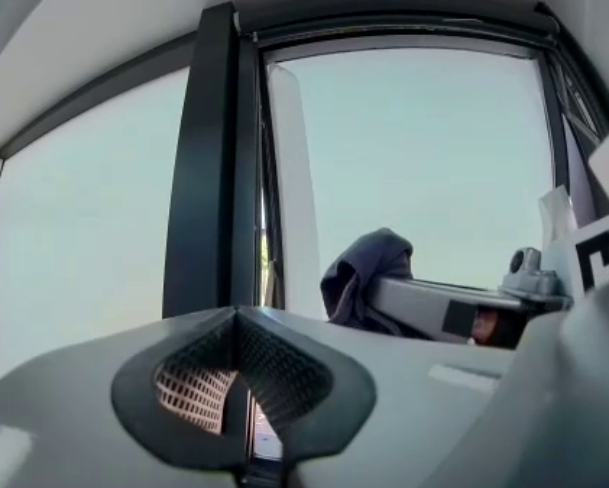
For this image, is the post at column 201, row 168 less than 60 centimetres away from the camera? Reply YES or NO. YES.
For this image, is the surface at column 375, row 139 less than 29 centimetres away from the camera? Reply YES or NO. NO.
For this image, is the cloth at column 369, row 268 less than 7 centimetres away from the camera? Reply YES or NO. NO.
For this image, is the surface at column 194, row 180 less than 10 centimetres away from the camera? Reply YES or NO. NO.
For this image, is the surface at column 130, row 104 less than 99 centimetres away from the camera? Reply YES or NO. YES.
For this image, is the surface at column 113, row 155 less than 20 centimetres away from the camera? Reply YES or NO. NO.
